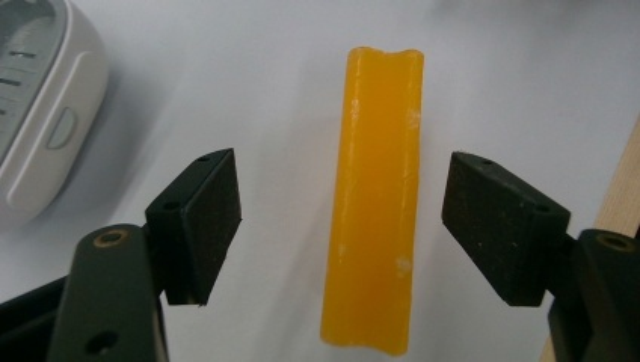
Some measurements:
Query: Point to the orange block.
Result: (378, 204)
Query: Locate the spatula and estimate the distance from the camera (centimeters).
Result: I'd need a view that shows the spatula, and this one doesn't.
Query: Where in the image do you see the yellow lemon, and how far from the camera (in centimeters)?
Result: I can't spot any yellow lemon.
